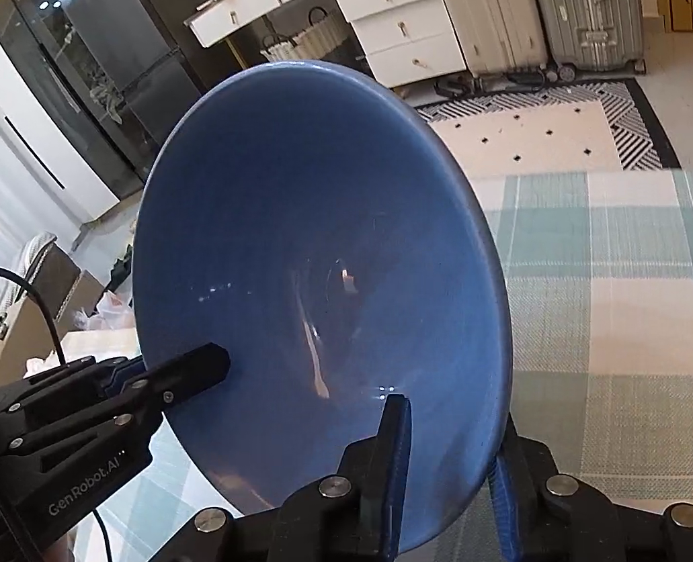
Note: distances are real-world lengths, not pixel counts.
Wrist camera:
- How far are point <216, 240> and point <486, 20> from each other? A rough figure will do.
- 1.50 m
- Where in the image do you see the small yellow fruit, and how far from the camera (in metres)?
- I can't find the small yellow fruit in this picture.
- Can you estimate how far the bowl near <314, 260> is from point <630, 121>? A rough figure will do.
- 1.32 m
